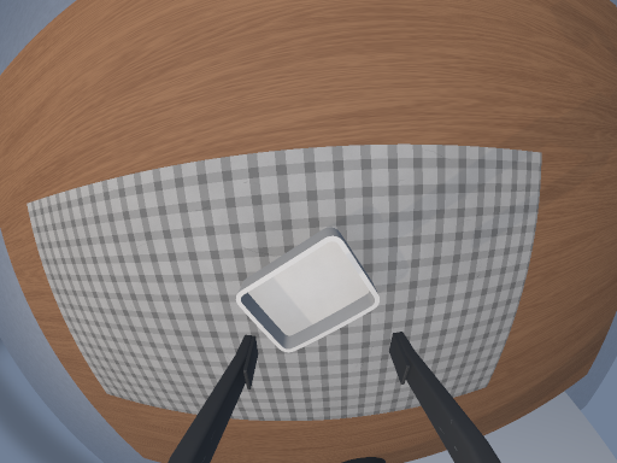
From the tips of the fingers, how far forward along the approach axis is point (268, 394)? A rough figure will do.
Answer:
61 mm
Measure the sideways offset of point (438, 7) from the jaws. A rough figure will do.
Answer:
95 mm to the right
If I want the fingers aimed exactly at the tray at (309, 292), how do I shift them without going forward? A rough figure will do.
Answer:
9 mm to the left, 3 mm up
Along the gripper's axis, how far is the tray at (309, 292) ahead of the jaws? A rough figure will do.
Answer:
59 mm
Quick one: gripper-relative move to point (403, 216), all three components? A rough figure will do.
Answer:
62 mm to the right, 64 mm up, 63 mm forward
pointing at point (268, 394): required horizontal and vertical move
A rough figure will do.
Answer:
53 mm to the left, 132 mm down
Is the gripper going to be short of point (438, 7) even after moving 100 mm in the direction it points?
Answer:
no
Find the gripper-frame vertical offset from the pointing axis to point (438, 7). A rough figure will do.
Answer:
240 mm up
